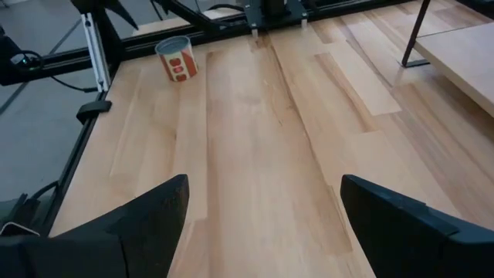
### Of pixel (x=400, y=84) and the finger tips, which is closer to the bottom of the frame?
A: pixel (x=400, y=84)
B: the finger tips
B: the finger tips

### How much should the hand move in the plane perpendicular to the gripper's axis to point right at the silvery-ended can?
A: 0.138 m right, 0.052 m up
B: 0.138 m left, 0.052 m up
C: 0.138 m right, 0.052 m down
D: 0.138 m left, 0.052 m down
B: 0.138 m left, 0.052 m up

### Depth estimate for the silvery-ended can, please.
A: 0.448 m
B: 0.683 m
A: 0.448 m

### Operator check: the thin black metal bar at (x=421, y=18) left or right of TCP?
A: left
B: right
B: right

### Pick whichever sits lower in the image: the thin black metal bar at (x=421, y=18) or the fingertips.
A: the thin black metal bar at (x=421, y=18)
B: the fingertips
B: the fingertips

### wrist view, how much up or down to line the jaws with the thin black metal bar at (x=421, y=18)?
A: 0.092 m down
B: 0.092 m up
B: 0.092 m up

